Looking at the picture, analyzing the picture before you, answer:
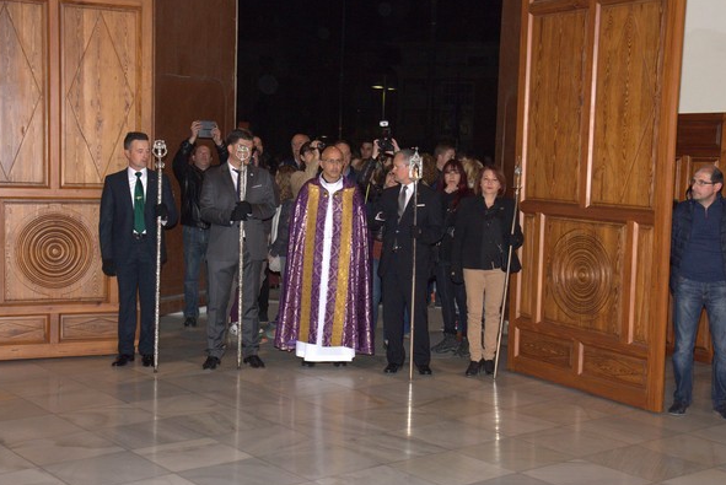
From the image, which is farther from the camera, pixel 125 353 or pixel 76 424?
pixel 125 353

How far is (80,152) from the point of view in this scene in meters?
8.41

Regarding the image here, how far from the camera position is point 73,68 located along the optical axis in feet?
27.2

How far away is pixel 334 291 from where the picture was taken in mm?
8356

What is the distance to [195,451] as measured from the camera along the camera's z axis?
235 inches

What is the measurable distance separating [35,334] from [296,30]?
1896 cm

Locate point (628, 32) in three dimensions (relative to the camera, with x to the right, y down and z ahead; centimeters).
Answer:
(188, -149, 726)

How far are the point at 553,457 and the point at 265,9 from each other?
21539 millimetres

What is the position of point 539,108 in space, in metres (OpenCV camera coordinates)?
(1.40, -1.06, 8.10)

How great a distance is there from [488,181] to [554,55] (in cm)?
109

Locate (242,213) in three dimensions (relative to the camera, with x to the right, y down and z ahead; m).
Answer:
(-0.92, -0.23, 7.84)

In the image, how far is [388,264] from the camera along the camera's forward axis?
27.0 ft

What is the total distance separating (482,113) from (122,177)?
22.1m

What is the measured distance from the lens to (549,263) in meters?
8.05

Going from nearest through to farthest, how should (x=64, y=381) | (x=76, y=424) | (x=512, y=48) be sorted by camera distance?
(x=76, y=424)
(x=64, y=381)
(x=512, y=48)

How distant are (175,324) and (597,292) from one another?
453cm

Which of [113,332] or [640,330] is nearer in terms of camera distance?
[640,330]

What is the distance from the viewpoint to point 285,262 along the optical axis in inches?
354

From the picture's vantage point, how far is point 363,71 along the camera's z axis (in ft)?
93.4

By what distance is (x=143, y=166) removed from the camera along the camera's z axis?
8159mm

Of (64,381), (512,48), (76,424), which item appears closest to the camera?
(76,424)

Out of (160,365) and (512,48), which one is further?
(512,48)

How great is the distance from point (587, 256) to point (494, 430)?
174 centimetres
